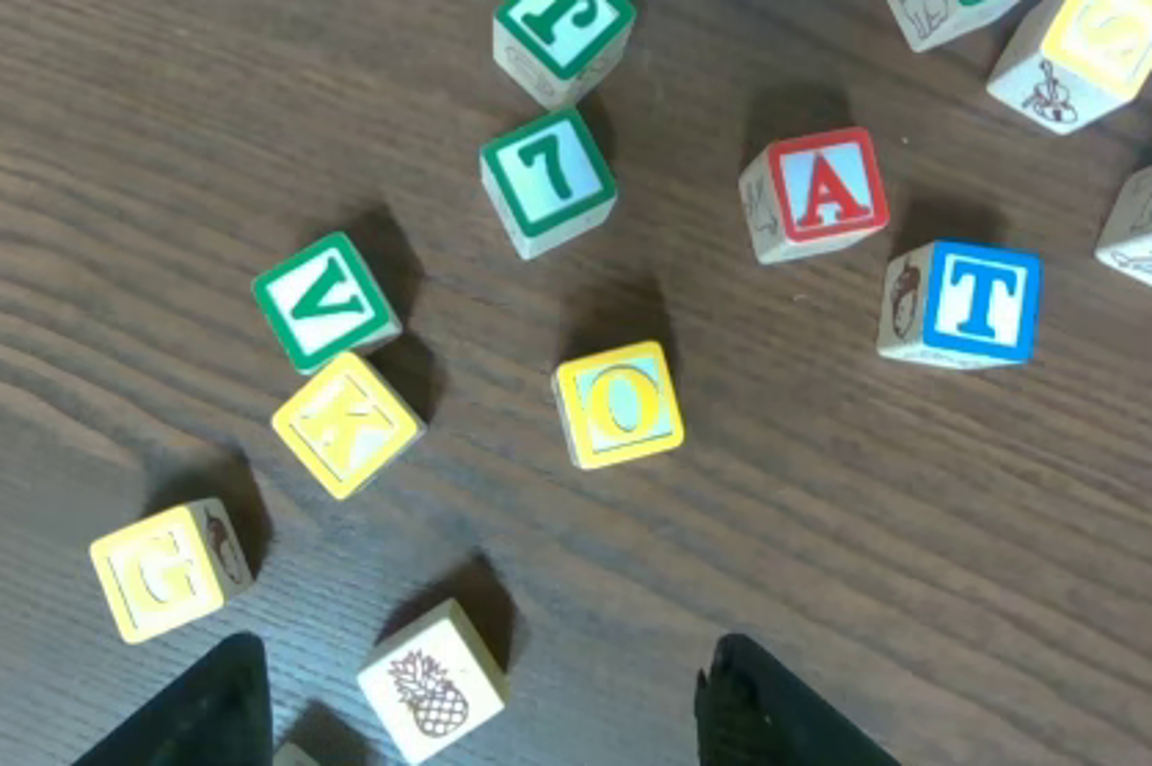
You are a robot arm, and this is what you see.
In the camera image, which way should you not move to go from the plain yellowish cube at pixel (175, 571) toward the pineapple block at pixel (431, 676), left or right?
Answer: left
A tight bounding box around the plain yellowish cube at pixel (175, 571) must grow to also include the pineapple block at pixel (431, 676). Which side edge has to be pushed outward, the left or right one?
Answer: right
